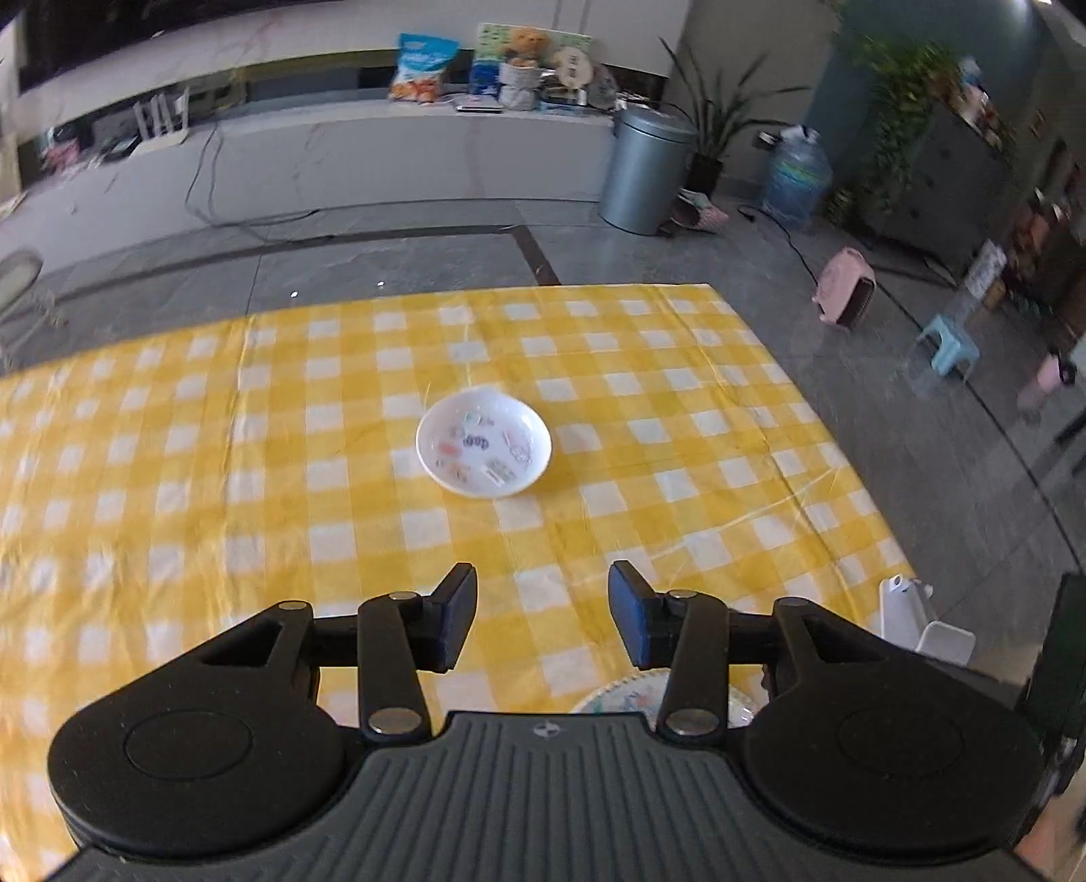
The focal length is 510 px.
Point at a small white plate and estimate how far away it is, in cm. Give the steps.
Location: (480, 442)
Endpoints: (422, 418), (543, 472)
Apparent size = sqrt((543 - 422)^2 + (472 - 418)^2) = 133 px
Physical size: about 9.8 cm
Distance = focal length * physical size / apparent size = 510 * 9.8 / 133 = 37.6 cm
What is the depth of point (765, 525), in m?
0.375
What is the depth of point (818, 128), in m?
1.766
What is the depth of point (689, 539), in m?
0.355
